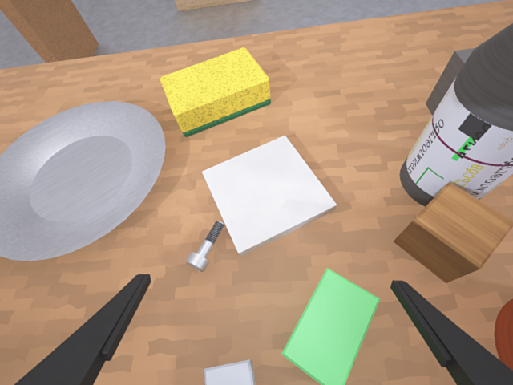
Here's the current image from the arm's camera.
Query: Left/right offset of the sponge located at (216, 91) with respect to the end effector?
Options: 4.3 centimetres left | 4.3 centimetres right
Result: 4.3 centimetres left
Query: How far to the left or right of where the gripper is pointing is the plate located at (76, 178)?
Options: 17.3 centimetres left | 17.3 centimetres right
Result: 17.3 centimetres left
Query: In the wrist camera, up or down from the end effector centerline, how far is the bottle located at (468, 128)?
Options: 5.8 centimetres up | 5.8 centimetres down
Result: 5.8 centimetres up
